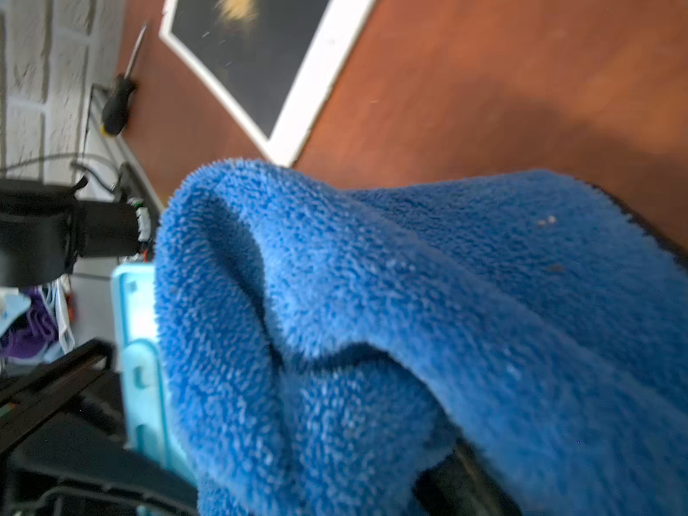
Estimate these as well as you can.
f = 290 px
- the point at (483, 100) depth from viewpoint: 12 cm
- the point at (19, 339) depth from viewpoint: 56 cm
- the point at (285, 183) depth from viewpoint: 6 cm
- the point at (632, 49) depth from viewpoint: 10 cm
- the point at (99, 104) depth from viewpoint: 43 cm
